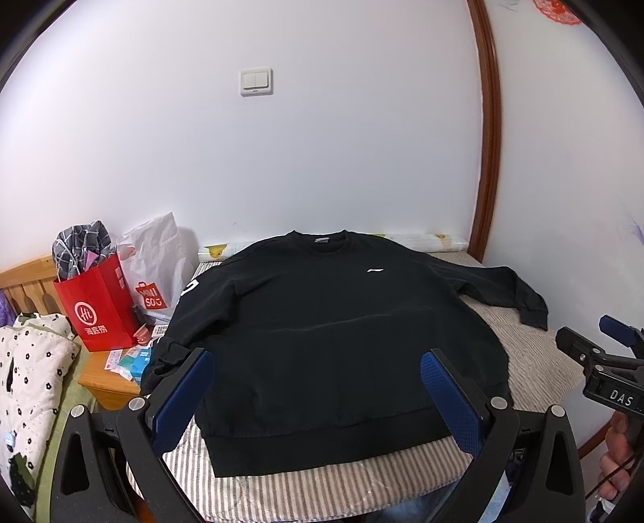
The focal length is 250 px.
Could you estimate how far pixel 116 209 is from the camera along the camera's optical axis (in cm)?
58.3

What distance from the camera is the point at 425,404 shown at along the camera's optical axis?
29.1 cm

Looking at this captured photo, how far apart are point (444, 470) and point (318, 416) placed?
0.594 feet

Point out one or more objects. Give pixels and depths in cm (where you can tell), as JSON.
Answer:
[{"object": "light switch", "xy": [256, 81], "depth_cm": 49.3}, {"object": "black sweatshirt", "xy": [322, 334], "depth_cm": 37.7}, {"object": "striped table cover", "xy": [322, 486], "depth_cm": 20.6}, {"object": "small white logo", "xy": [375, 270], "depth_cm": 62.3}, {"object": "wooden side table", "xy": [102, 376]}, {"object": "red paper bag", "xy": [98, 309]}]

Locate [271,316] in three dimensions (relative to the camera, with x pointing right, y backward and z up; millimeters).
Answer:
(-90, -465, -69)

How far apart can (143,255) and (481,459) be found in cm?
72.5

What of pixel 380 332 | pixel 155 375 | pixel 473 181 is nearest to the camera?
pixel 155 375

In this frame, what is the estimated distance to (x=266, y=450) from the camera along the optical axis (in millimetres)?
235

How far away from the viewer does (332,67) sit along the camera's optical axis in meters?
0.505

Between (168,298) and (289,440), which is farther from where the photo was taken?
(168,298)

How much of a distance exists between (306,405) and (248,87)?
2.400 feet

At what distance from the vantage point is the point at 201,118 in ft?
1.715

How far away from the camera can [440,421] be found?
26.9cm

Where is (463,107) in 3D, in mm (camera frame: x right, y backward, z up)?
(503, -593, 598)

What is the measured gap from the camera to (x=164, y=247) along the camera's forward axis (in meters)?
0.585

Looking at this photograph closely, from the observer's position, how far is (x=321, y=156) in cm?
63.8

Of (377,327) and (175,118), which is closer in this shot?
(377,327)

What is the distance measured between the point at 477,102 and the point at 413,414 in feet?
3.222
